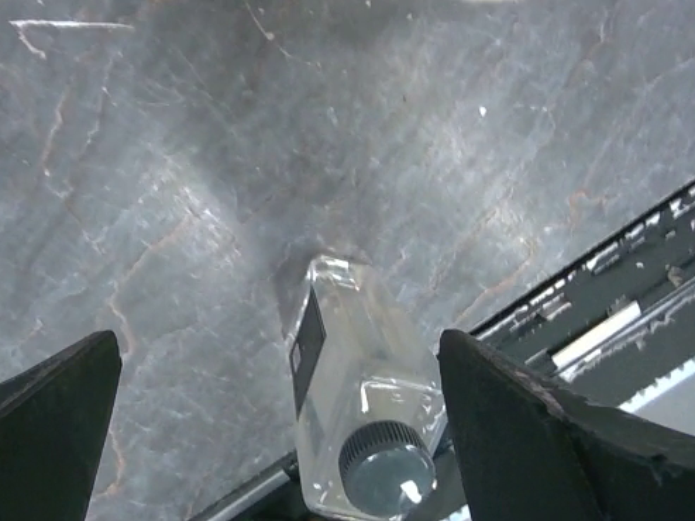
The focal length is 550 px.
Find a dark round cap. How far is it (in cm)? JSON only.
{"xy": [386, 472], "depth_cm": 20.2}
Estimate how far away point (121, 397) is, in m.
0.388
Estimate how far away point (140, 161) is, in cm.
34.1
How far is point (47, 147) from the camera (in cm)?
33.6
